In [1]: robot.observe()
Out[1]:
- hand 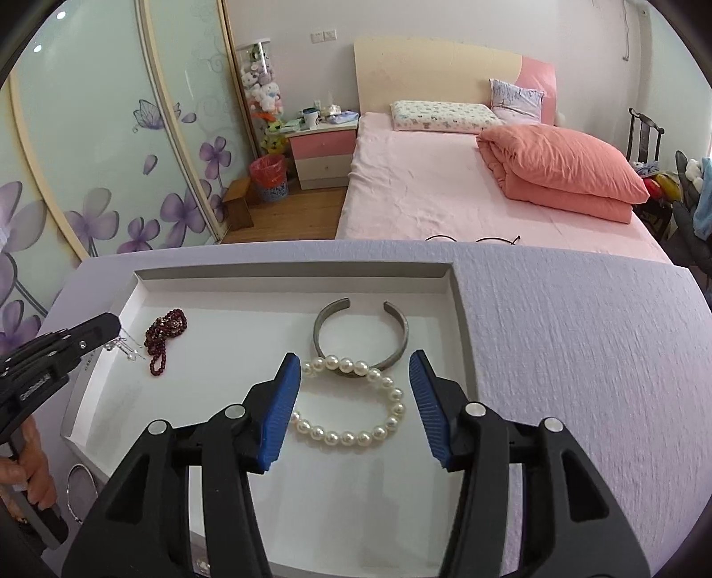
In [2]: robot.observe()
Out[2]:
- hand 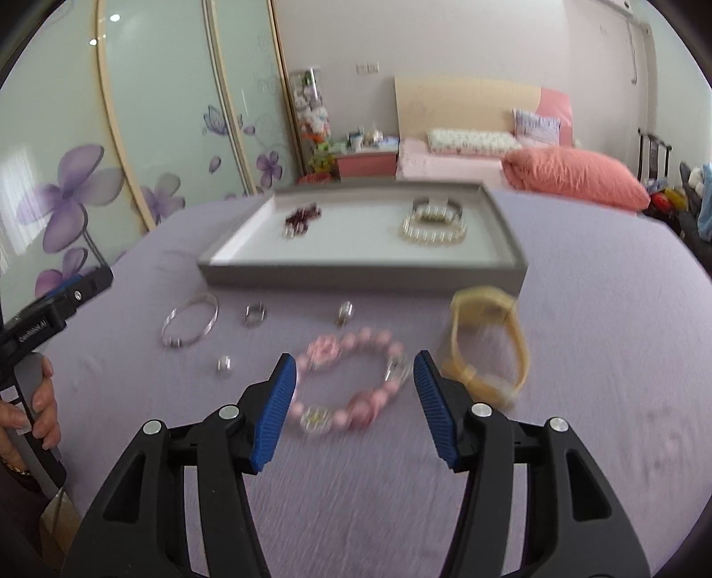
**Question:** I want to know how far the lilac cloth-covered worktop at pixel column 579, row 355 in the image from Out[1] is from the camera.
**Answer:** 0.160 m.

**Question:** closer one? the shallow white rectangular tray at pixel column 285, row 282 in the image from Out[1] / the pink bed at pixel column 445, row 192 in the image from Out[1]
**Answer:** The shallow white rectangular tray.

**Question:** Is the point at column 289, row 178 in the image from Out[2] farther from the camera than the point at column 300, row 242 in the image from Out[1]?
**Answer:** Yep.

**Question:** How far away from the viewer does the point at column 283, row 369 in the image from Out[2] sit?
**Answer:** 0.103 m.

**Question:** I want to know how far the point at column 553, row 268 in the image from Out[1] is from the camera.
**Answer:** 0.223 m.

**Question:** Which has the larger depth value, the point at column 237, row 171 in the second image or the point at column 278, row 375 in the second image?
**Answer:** The point at column 237, row 171 in the second image.

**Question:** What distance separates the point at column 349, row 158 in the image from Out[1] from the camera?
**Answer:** 1.644 m.

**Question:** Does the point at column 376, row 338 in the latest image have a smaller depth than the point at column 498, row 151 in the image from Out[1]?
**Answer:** Yep.

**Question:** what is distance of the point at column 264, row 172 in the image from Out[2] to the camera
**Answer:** 1.711 m.

